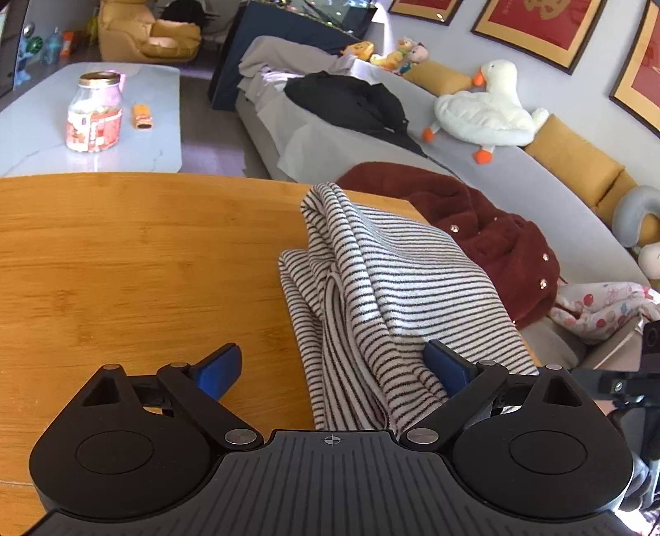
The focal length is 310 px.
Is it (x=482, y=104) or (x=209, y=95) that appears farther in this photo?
(x=209, y=95)

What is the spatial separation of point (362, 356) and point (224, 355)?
0.06m

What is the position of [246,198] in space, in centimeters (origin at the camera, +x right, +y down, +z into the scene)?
(-8.4, -7.3, 29.2)

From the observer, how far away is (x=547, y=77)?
0.97 m

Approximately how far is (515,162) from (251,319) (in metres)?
1.22

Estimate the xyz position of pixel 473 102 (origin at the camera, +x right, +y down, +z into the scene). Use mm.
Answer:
(635, -762, 1120)

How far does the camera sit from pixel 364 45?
1.88 meters

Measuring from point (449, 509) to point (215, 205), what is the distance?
27.6 cm

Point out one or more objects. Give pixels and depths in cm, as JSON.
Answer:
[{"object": "fuzzy maroon coat", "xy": [487, 235], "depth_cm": 54.1}, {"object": "table", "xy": [124, 264], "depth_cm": 17.6}, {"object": "ribbed striped garment", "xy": [396, 289], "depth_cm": 14.5}]

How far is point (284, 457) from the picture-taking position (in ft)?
0.18

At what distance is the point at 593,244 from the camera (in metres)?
0.77

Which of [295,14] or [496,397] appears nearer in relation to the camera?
[496,397]

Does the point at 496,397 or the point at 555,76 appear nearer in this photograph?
the point at 496,397

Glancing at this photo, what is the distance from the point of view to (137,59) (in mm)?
1279

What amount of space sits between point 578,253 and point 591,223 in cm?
12.1

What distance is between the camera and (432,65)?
1.41 meters

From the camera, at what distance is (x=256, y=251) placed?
0.24 metres

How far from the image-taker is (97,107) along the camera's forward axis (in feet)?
1.21
